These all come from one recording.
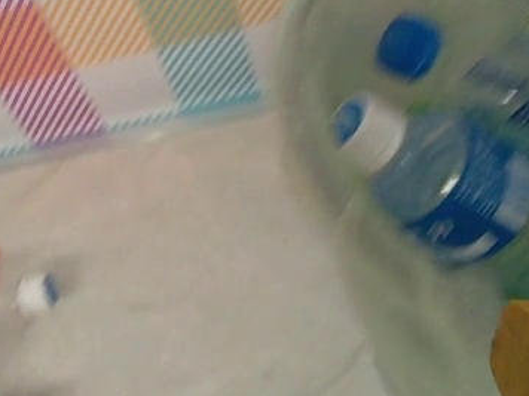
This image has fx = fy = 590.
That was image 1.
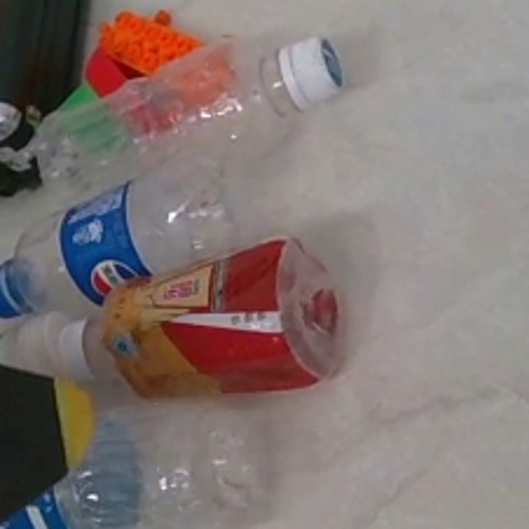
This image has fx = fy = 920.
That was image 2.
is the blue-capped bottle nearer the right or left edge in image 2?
left
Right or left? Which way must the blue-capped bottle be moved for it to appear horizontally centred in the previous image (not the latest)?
left
